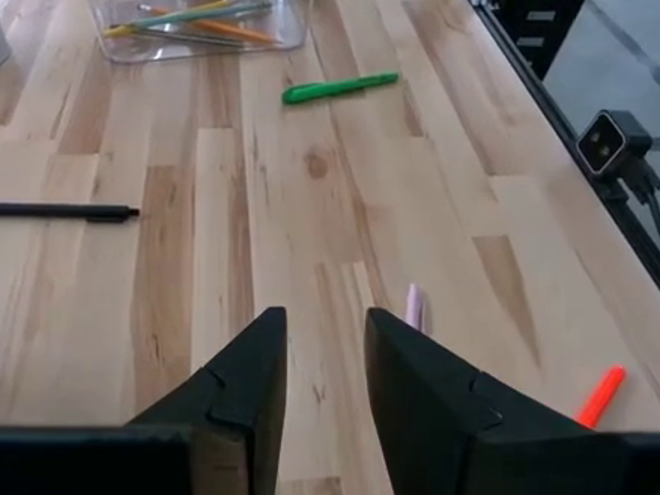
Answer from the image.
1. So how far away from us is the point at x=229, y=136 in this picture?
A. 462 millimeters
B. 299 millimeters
A. 462 millimeters
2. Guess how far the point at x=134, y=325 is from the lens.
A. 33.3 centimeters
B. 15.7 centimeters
A. 33.3 centimeters
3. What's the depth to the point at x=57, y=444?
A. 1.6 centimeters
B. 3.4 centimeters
B. 3.4 centimeters
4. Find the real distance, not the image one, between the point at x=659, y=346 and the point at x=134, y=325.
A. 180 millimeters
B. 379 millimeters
B. 379 millimeters
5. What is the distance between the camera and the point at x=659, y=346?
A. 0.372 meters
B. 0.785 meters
A. 0.372 meters
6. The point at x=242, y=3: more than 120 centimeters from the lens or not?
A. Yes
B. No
B. No
